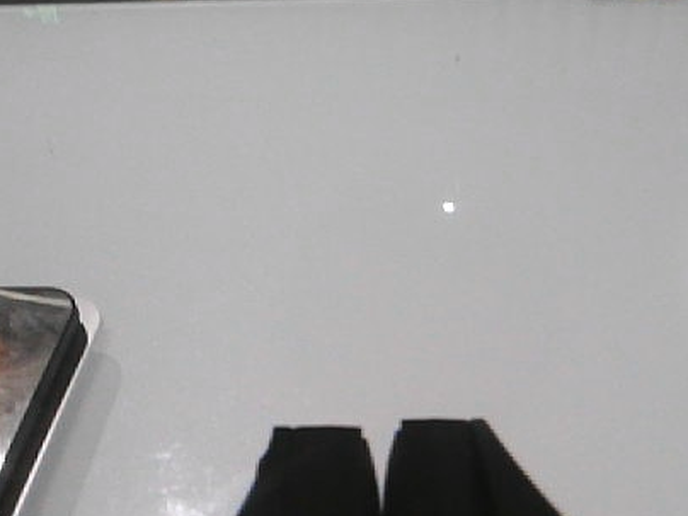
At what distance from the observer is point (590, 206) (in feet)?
1.664

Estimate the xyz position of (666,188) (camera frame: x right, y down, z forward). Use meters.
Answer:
(0.200, -0.043, 0.517)

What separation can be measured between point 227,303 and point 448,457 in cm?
36.4

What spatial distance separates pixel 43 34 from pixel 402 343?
509 mm

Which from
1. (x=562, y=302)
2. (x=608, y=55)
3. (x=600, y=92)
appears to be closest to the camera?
(x=562, y=302)

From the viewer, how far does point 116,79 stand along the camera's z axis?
2.245 ft

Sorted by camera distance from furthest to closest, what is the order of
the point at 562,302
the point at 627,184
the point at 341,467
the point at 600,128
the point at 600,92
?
the point at 600,92 > the point at 600,128 > the point at 627,184 > the point at 562,302 > the point at 341,467

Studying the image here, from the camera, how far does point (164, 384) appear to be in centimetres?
42.0

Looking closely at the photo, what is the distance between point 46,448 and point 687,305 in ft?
1.052

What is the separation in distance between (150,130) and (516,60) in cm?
28.9

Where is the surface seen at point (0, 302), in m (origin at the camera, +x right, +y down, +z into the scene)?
(-0.168, 0.022, 0.417)

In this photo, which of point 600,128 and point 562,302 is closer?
point 562,302

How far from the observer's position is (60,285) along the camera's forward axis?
0.483 meters

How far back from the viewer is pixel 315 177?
1.810 feet

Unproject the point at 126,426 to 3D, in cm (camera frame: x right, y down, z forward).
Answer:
(-10.3, 8.0, 40.0)

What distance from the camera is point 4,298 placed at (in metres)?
0.418

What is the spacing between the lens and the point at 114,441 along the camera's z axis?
39.3 centimetres

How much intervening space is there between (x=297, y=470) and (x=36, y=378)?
0.984ft

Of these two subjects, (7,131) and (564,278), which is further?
(7,131)

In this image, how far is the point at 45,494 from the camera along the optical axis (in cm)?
37.3

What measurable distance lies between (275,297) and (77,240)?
0.138 m

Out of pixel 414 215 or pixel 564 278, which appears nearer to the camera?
pixel 564 278

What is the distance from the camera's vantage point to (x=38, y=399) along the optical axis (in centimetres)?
37.3
